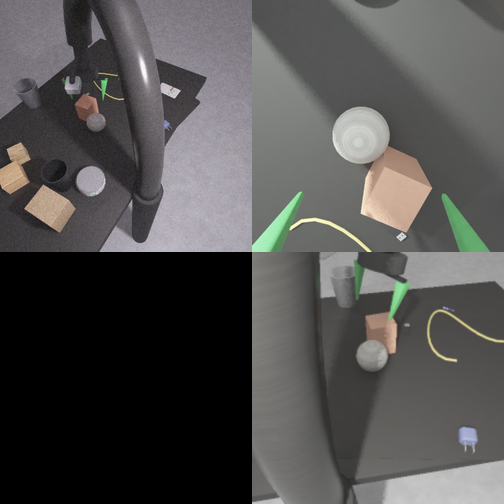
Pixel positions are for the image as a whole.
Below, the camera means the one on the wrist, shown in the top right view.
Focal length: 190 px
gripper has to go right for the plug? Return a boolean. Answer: True
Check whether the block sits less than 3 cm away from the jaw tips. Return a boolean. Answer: False
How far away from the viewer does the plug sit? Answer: 27.3 cm.
